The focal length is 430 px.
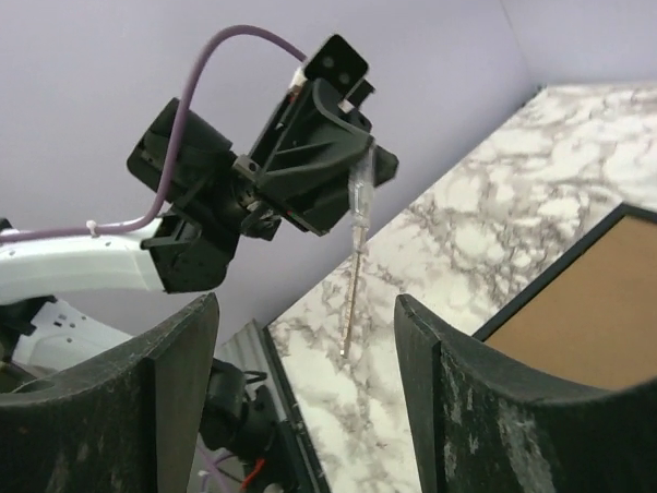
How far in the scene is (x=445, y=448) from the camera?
0.089 m

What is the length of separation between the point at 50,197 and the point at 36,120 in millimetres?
116

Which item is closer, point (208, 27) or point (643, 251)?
point (643, 251)

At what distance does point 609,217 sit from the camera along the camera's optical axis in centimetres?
50.6

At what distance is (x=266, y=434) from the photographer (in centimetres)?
56.7

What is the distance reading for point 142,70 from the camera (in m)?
0.638

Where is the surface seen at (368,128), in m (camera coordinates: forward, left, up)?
(0.322, -0.030, 0.089)

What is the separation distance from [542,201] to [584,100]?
9.67 inches

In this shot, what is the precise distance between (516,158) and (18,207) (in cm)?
79.8

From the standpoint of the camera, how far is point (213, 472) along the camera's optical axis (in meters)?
0.581

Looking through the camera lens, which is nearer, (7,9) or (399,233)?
(7,9)

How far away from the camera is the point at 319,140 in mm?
271

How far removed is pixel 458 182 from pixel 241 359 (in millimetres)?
506

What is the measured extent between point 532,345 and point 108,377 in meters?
0.460

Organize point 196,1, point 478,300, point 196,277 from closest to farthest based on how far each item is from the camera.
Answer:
point 196,277 < point 478,300 < point 196,1

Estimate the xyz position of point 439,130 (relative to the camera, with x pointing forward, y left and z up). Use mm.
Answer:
(838, -217, 227)

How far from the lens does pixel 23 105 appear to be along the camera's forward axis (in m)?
0.601

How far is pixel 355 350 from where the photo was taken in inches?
24.40

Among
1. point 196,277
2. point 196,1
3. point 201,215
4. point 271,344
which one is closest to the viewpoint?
point 201,215

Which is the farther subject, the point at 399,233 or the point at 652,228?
the point at 399,233

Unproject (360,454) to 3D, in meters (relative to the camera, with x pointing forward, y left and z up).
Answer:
(0.493, -0.037, -0.241)

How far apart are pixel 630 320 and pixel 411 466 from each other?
26.1cm

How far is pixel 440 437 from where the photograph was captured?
0.307 feet
